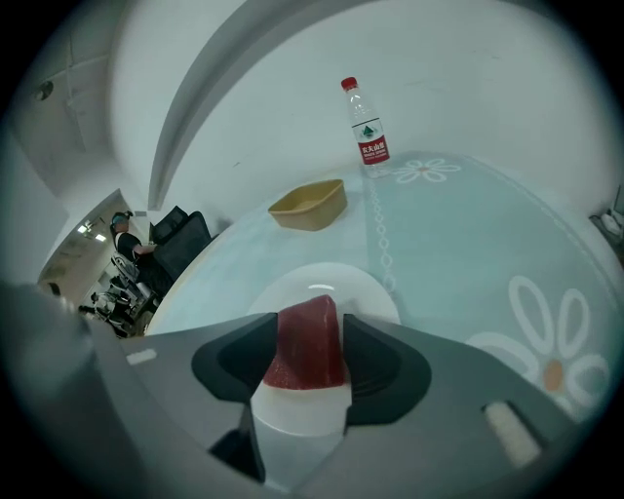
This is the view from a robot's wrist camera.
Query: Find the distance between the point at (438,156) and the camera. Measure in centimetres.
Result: About 27.0 cm
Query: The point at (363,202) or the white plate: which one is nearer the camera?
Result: The white plate
